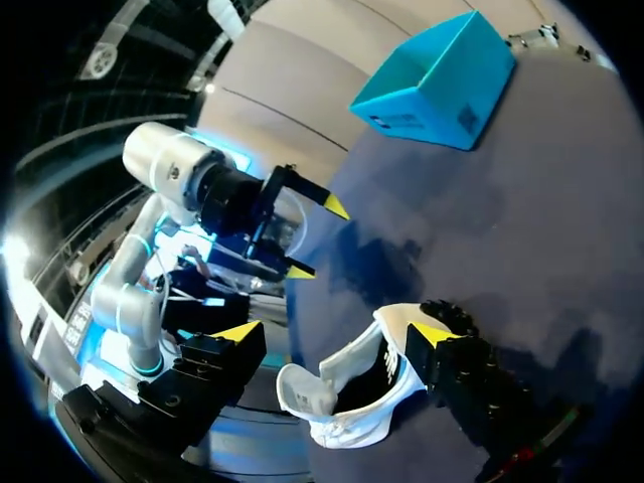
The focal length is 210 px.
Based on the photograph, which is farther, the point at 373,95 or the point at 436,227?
the point at 373,95

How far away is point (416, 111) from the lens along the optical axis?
0.911 feet

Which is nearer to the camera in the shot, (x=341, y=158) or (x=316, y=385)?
(x=316, y=385)

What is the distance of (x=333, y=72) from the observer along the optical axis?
1.223 meters

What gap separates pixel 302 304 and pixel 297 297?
6.3 centimetres

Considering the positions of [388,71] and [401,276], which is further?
[388,71]

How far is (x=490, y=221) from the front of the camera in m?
0.217

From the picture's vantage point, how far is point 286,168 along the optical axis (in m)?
0.234

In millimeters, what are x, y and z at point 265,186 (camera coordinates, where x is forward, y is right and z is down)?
(235, -85, -73)

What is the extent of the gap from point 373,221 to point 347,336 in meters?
0.245

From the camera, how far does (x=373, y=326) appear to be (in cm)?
21.5

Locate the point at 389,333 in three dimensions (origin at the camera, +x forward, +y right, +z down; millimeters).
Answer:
(152, 42, 67)

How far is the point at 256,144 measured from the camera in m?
1.623

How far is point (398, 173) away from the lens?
43.7 centimetres

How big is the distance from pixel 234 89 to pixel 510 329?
6.693ft

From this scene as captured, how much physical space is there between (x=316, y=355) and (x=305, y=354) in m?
0.054

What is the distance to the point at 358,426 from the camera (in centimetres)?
16.6

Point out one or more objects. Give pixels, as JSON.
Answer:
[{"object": "sneaker", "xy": [352, 397]}]
